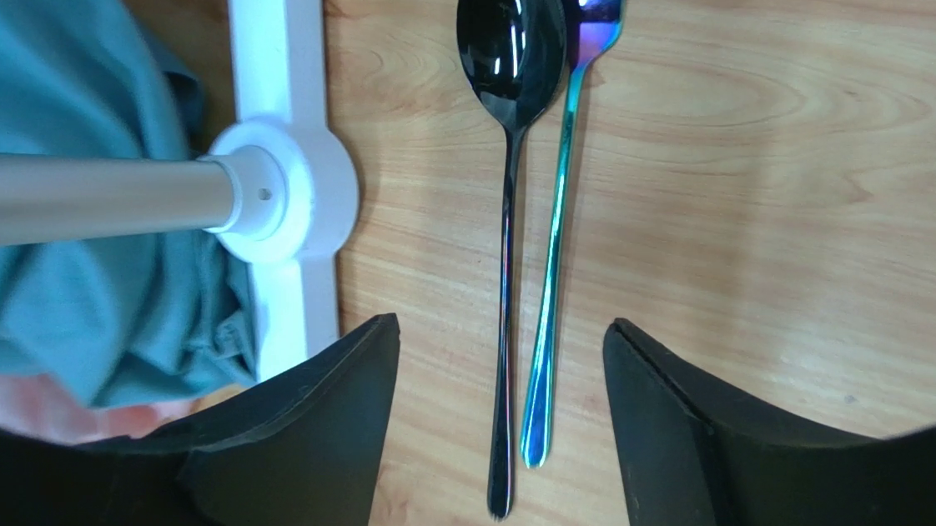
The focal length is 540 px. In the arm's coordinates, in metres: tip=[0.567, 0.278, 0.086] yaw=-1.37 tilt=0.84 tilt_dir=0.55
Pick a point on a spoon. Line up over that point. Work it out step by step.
Spoon: pixel (511, 37)
Going straight down, the gripper lands at: (549, 299)
Error right in the image ≈ -0.006 m
Error up in the image ≈ 0.087 m
Image right, in the arm's axes = (cos(yaw), sin(yaw)) = (cos(-1.37), sin(-1.37)) = (0.199, -0.980)
Image up, in the arm's axes = (-sin(yaw), cos(yaw)) = (0.980, 0.199)
Move = error right * image right + error up * image up = -0.006 * (0.199, -0.980) + 0.087 * (0.980, 0.199) = (0.084, 0.023) m
Goal = tip + move = (0.567, 0.278) + (0.084, 0.023) = (0.651, 0.301) m
Length of the move = sqrt(0.084^2 + 0.023^2) = 0.087 m
Lined up before the move (within 0.02 m)? 0.087 >= 0.02, so no
